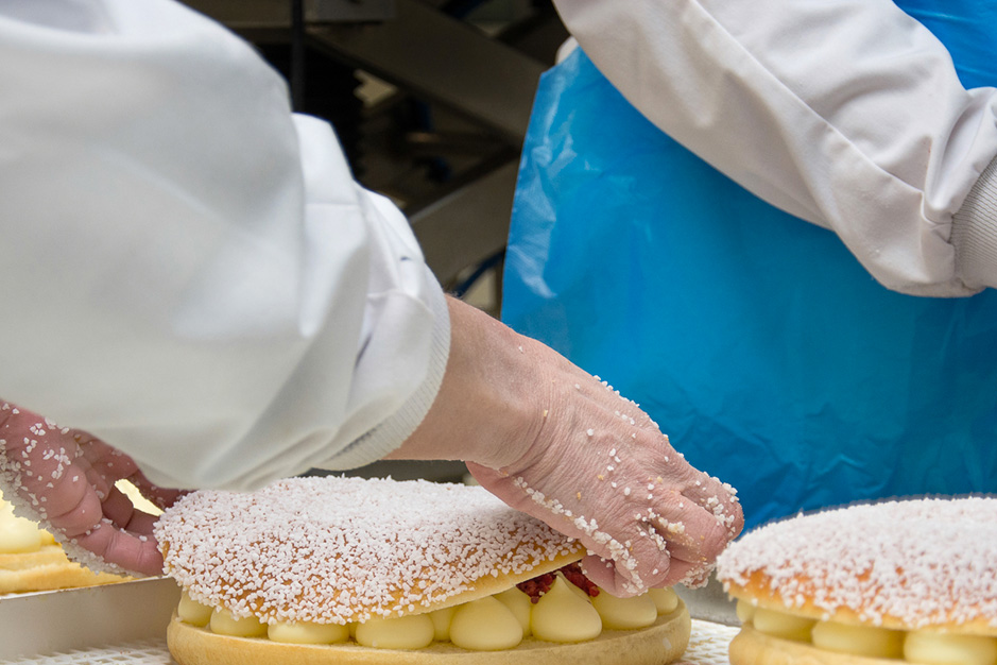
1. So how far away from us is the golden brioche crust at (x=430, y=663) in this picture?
73.2 cm
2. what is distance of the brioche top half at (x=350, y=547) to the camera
73.9 cm
